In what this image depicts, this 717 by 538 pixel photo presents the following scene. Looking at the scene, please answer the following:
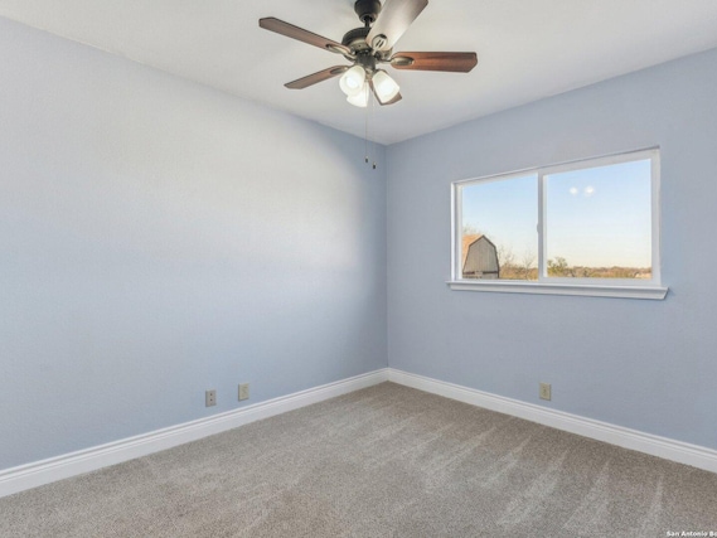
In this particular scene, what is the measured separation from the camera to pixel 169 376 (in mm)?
2558

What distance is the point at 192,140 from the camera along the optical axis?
2.66 meters

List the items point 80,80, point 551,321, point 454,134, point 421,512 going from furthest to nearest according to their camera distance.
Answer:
point 454,134, point 551,321, point 80,80, point 421,512

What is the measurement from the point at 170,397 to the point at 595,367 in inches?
112

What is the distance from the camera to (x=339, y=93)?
2792 mm

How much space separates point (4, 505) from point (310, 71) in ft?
9.38

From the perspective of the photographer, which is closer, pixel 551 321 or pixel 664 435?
pixel 664 435

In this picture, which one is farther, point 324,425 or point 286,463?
point 324,425

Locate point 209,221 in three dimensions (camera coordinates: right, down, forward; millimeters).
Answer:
(-1045, -338, 2750)

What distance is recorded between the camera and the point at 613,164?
253cm

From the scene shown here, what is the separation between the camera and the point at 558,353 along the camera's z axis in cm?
275

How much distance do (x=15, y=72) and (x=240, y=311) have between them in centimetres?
182

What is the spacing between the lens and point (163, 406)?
8.29 feet

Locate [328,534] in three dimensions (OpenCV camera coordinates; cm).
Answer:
(-13, 117, 169)

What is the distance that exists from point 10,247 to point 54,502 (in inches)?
51.2

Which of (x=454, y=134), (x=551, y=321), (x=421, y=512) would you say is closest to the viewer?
(x=421, y=512)

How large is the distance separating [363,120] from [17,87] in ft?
7.31

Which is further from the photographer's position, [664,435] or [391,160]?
[391,160]

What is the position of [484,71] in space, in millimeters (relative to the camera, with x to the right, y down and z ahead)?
(808, -1264, 2425)

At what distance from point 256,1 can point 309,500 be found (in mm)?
2445

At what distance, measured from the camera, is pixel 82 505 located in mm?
1931

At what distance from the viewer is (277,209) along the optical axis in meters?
3.12

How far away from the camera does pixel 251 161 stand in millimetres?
2955
